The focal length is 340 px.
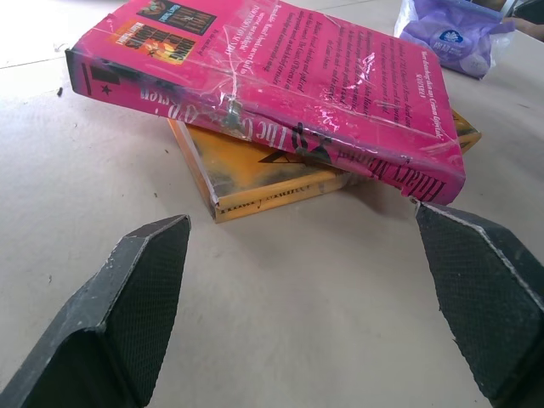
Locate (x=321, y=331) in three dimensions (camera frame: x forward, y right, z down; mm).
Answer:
(149, 22, 57)

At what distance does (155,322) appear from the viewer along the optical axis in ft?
0.247

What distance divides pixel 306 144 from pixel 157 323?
0.415ft

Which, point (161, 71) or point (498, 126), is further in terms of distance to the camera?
point (498, 126)

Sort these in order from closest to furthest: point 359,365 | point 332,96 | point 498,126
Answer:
point 359,365, point 332,96, point 498,126

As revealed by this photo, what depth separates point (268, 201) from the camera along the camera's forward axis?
0.608 ft

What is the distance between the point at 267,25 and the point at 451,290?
21.2 cm

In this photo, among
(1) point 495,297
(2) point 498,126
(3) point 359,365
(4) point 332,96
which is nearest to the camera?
(1) point 495,297

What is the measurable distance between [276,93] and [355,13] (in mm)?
337

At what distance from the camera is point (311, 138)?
17.5cm

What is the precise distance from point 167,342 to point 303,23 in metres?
0.242

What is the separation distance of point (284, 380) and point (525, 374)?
0.092 meters

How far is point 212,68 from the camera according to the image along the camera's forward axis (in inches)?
7.23

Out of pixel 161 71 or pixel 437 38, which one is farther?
pixel 437 38

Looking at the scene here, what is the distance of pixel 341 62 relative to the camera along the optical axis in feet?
0.740

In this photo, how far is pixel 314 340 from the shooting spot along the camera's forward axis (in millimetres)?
146

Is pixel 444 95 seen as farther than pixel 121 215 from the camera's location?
Yes

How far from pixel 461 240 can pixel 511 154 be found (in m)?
0.279

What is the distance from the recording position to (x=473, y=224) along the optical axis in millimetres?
77

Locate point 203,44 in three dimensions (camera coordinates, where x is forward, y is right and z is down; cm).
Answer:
(19.5, -4.0, -9.4)

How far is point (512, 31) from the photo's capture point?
1.248 ft

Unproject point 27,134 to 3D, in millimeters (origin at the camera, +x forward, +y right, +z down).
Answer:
(181, -133, -39)

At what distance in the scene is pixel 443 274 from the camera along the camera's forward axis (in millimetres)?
87
